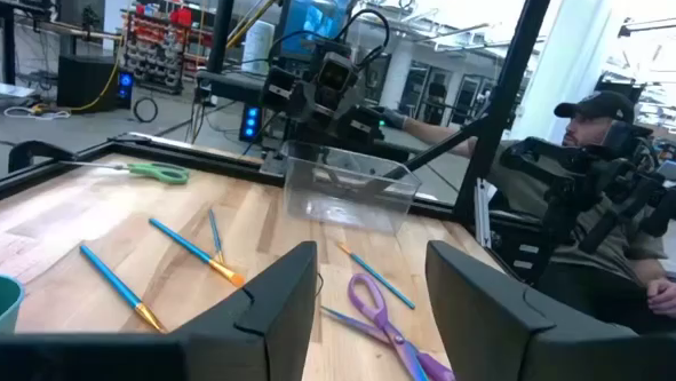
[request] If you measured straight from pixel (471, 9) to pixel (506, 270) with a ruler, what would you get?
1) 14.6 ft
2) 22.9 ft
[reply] 1)
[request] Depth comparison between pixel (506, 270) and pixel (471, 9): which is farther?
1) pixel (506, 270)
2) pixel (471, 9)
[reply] 2)
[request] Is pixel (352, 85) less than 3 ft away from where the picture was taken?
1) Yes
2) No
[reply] 1)
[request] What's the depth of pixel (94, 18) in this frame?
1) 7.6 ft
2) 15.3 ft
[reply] 2)
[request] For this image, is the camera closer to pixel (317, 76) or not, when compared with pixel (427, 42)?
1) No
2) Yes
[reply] 2)
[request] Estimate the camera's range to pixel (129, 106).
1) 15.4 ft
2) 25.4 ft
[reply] 1)
